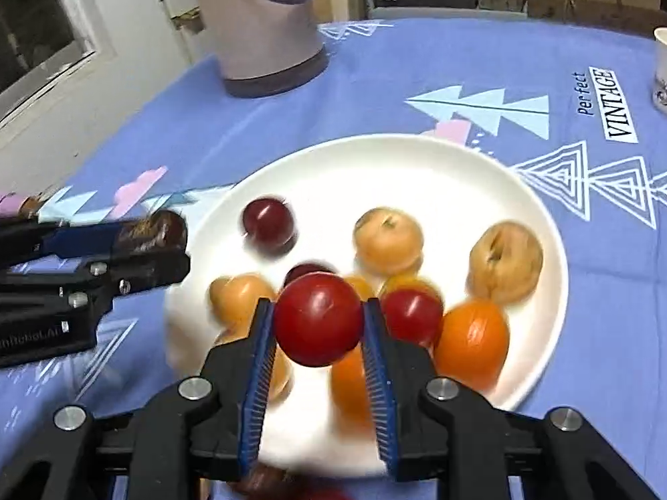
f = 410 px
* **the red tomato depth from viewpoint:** 0.108m
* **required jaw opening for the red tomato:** 0.025m
